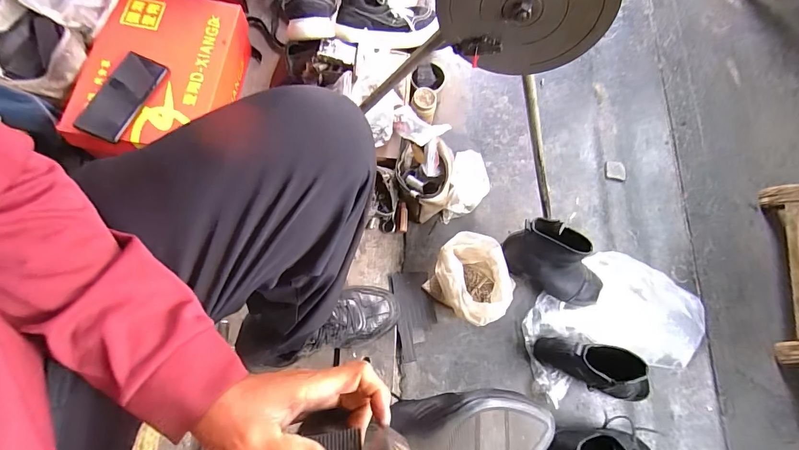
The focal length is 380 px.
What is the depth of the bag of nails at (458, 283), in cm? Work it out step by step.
Opposite edges: (437, 257), (513, 298)
Real size ~ 16.2 cm
Size in pixels = sqrt((513 - 437)**2 + (298 - 257)**2) = 86 px
Depth = focal length * real size / size in pixels = 380 * 16.2 / 86 = 71.6 cm
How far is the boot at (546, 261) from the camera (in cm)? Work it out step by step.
Opposite edges: (507, 237), (601, 290)
Real size ~ 20.2 cm
Size in pixels = sqrt((601 - 507)**2 + (290 - 237)**2) = 108 px
Depth = focal length * real size / size in pixels = 380 * 20.2 / 108 = 71.1 cm
